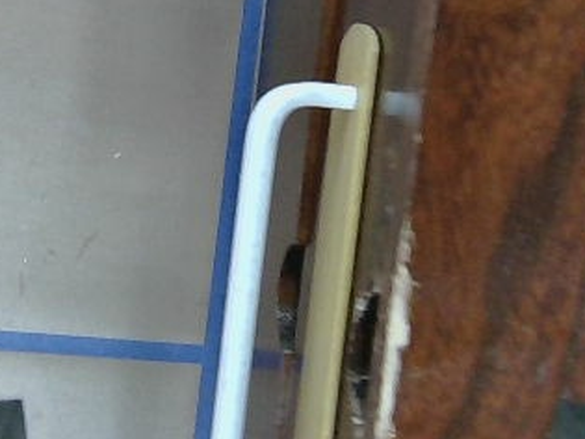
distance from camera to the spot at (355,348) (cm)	27.6
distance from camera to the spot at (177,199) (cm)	41.1
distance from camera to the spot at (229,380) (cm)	30.3
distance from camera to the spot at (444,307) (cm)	26.3
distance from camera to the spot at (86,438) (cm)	42.3
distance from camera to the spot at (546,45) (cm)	25.9
